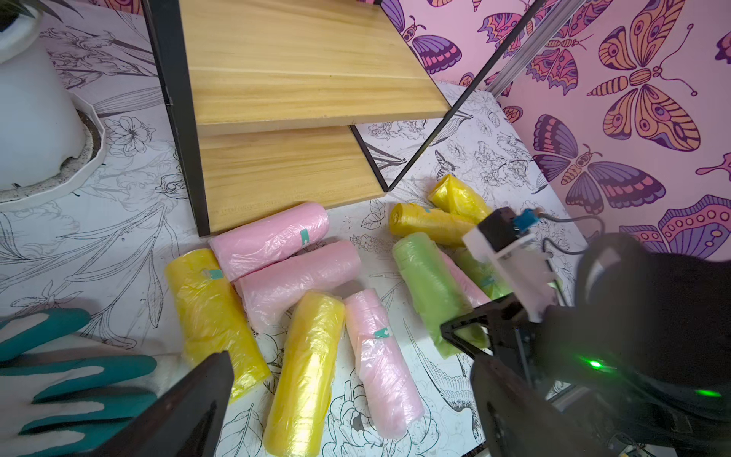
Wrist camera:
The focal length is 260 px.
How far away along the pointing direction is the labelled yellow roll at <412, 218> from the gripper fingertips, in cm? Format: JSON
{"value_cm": 29.1}
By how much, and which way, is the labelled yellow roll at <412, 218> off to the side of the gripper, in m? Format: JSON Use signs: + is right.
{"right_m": 0.090}
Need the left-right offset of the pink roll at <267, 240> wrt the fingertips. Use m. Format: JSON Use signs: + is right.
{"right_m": -0.099}
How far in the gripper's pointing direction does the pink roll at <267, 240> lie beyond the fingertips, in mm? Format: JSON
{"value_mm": 194}
